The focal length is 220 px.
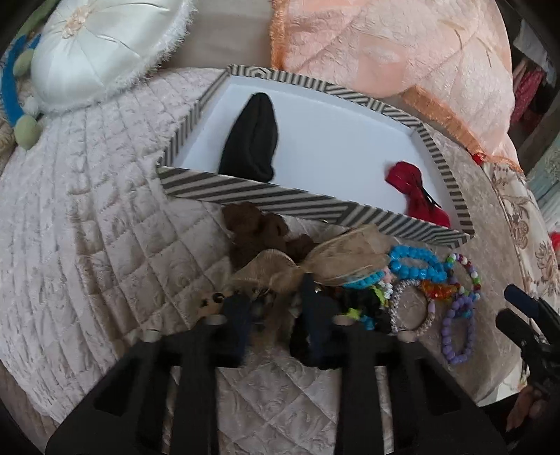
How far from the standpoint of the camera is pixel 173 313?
0.123 meters

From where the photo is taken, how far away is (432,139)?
0.259 meters

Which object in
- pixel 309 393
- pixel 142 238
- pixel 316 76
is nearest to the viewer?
pixel 309 393

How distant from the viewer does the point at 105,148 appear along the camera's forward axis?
18.0 cm

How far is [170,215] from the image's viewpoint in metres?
0.161

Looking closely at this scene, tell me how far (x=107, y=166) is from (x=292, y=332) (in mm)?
234

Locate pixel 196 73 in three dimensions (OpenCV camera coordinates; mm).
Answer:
(-151, -291, 305)

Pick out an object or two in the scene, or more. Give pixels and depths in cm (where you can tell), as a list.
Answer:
- brown scrunchie (259, 228): 14.0 cm
- peach blanket (385, 46)
- striped tray (245, 191): 15.2 cm
- white round cushion (102, 46)
- purple bracelet (457, 329)
- red bow (418, 196): 20.9 cm

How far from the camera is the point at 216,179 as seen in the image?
0.469 ft

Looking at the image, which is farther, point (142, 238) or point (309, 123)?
point (309, 123)

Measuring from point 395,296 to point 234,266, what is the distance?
13.1 cm

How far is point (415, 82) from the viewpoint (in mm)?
300

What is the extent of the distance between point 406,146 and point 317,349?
1.121ft

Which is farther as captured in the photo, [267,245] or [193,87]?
[193,87]

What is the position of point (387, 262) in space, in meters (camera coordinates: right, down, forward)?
(0.078, 0.024, 0.137)

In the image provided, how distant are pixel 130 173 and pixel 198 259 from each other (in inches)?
4.71

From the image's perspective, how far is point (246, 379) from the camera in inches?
4.32

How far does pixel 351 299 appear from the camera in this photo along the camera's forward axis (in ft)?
0.417
